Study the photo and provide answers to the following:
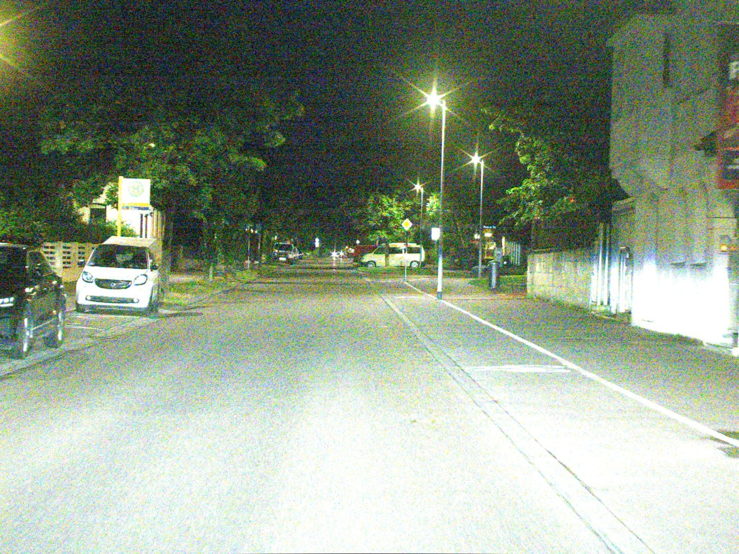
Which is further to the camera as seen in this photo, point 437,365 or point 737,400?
point 437,365

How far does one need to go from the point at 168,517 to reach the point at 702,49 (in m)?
20.4

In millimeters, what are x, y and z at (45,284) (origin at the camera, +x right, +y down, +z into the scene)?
(-4349, 95, 21187)

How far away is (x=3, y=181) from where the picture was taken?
48.2m

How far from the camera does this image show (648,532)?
27.6ft

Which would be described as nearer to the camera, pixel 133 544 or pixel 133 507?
pixel 133 544

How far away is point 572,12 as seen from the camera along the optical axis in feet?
199

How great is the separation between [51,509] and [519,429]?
16.6ft

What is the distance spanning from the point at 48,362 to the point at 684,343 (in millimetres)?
10043

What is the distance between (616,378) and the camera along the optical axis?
1831 cm

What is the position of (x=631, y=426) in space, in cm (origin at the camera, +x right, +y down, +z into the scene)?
(219, 124, 1325)

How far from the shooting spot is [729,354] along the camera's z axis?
22522 millimetres

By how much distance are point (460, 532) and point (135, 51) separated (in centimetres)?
3844

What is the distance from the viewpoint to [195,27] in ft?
144

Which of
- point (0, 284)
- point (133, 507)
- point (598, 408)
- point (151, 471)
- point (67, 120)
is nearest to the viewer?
point (133, 507)

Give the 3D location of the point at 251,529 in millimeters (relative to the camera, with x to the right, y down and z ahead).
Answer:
(-637, 1349, 8518)

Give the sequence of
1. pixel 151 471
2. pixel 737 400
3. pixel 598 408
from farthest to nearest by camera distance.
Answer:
1. pixel 737 400
2. pixel 598 408
3. pixel 151 471

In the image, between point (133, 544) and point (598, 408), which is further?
point (598, 408)

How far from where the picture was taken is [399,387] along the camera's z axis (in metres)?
17.3

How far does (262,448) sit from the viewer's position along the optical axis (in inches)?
474

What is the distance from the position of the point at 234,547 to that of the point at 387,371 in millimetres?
11346

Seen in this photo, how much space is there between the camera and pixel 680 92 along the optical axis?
91.2 feet

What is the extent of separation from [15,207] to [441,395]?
2948cm
